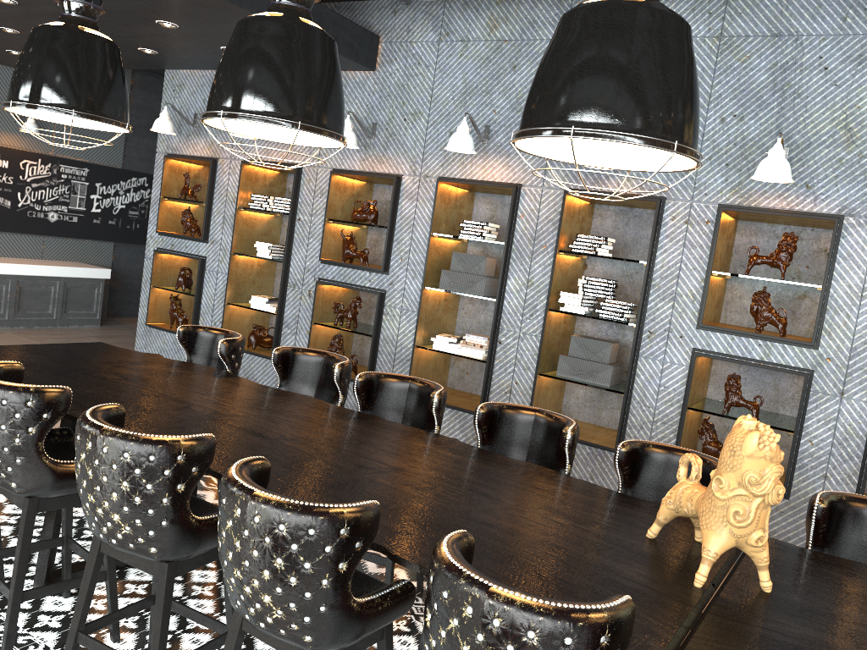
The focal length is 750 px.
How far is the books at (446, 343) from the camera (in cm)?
626.8
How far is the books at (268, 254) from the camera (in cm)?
719.6
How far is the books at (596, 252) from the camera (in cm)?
562.8
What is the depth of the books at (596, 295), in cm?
559.9
